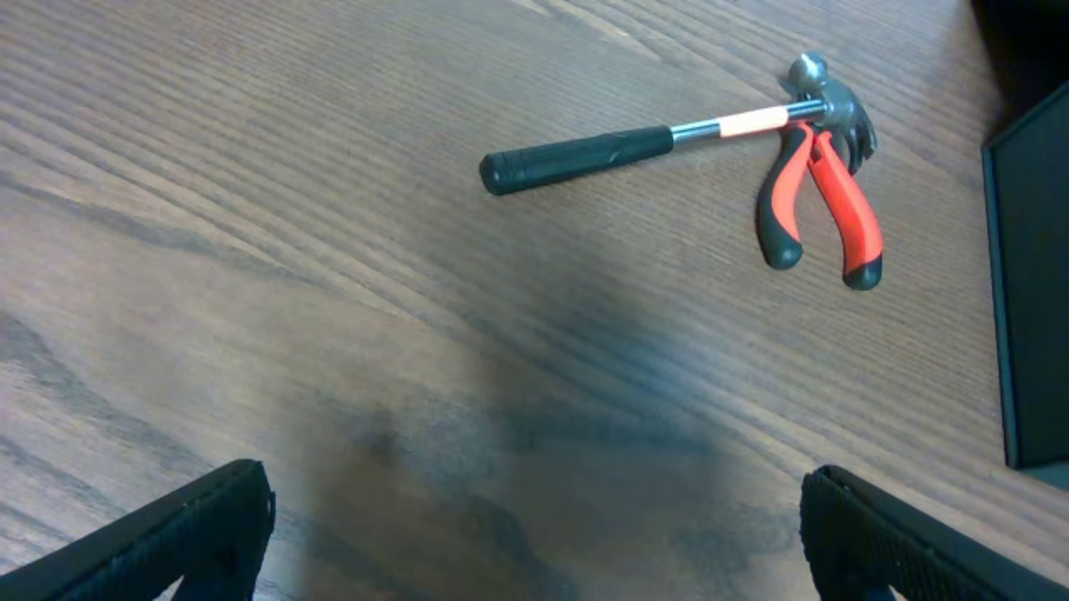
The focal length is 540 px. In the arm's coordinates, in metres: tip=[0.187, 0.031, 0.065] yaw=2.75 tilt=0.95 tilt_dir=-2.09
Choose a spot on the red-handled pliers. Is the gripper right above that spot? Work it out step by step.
Red-handled pliers: at (807, 142)
Spot straight below the gripper: (490, 531)
Offset right in the picture ≈ 0.134 m
Offset up in the picture ≈ 0.165 m
Picture right, in the arm's axes = (cos(yaw), sin(yaw)) = (cos(2.75), sin(2.75)) = (-0.924, 0.382)
Picture up, in the arm's axes = (-sin(yaw), cos(yaw)) = (-0.382, -0.924)
Move = offset right × picture right + offset up × picture up = 0.134 × (-0.924, 0.382) + 0.165 × (-0.382, -0.924) = (-0.187, -0.101) m
New position = tip + move = (0.187, 0.031) + (-0.187, -0.101) = (0.000, -0.070) m
Length of the move = √((-0.187)² + (-0.101)²) = 0.213 m
Lined up (within 0.02 m)? 0.213 ≥ 0.02, so no
